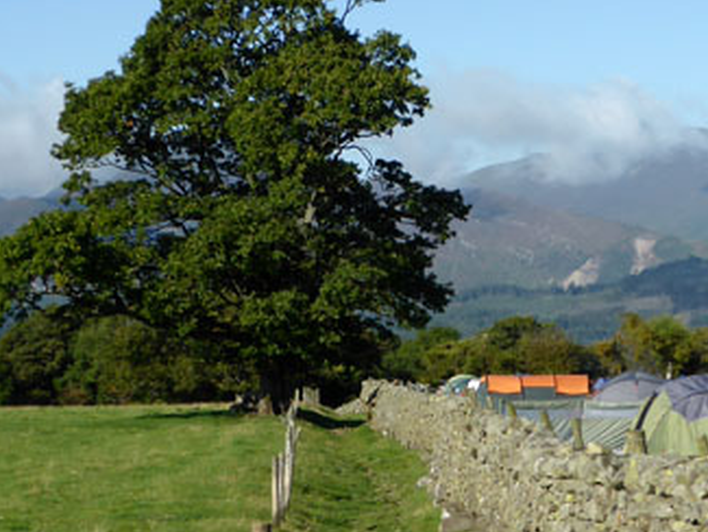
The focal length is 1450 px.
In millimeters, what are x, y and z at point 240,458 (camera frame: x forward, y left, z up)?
(37193, 2877, -4906)

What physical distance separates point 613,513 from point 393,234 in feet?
116

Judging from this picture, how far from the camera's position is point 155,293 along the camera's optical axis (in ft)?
161

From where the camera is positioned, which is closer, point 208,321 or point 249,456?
point 249,456

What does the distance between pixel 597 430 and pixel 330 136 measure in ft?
59.2

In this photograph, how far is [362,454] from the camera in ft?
146

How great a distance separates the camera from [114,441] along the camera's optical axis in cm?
4458

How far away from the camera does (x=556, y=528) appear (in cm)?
1897

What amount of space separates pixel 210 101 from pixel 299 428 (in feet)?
38.8

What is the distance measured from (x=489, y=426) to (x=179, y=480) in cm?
894

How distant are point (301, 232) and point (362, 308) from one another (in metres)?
3.60

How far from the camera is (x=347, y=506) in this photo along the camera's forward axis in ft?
104

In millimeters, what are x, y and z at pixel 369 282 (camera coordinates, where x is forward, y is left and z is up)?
(48344, -516, -539)

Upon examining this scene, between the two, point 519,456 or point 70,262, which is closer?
point 519,456

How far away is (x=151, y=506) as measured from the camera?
28997mm

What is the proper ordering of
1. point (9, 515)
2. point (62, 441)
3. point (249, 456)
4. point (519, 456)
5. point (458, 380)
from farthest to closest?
point (458, 380)
point (62, 441)
point (249, 456)
point (9, 515)
point (519, 456)

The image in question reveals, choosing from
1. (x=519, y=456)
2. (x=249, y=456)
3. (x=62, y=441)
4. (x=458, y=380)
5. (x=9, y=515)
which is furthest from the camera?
(x=458, y=380)

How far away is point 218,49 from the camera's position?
51.0 meters

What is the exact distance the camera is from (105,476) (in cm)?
3471

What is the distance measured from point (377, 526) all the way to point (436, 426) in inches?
267

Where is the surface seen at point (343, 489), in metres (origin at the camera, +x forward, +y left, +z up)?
(34.50, 0.25, -5.28)

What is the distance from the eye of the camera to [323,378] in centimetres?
7705
